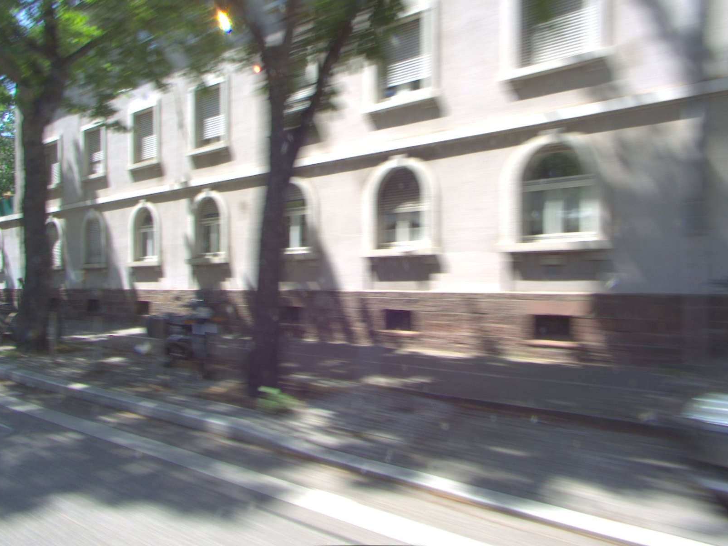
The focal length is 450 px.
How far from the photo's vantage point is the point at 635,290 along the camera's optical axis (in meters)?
7.05

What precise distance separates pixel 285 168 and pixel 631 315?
5.70m

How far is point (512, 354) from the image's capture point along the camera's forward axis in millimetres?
7942

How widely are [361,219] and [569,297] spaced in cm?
449

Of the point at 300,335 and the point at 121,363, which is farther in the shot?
the point at 300,335

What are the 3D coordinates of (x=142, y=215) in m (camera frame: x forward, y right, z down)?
(14.60, -7.20, -1.80)

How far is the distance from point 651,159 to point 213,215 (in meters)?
10.6

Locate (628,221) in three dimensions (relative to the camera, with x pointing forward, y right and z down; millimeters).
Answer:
(7105, 4218, -793)

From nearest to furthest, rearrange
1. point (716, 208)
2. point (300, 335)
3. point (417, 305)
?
point (716, 208)
point (417, 305)
point (300, 335)

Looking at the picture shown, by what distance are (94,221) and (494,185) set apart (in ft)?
47.3

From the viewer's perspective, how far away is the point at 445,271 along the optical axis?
877 centimetres

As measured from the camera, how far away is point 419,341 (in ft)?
29.4

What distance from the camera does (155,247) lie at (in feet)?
47.9

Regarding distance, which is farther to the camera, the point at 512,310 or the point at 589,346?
the point at 512,310

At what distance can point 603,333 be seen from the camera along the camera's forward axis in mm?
7205

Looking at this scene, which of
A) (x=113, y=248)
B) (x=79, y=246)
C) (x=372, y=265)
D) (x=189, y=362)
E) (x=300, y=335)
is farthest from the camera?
(x=79, y=246)

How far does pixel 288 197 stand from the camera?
558cm

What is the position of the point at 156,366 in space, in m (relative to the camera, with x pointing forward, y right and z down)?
(7.54, -3.49, 1.52)

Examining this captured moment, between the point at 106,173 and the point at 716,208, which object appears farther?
the point at 106,173

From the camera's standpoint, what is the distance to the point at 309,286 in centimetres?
1062

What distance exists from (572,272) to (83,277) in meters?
16.3

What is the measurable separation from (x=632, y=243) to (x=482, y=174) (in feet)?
9.05

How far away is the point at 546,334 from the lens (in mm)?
7816
